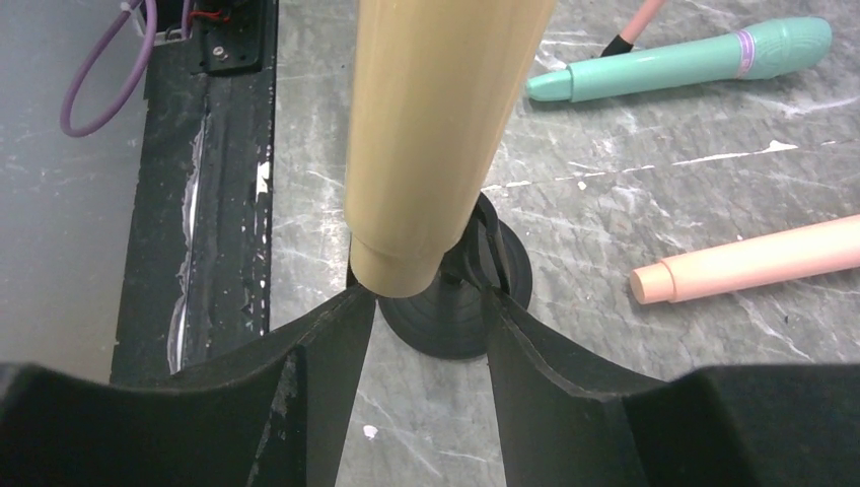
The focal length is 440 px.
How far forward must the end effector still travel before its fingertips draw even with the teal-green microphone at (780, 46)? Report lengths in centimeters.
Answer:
About 25.4 cm
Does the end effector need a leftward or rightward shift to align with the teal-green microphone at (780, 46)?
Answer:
Right
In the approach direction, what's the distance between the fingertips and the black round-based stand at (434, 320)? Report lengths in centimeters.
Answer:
About 7.6 cm
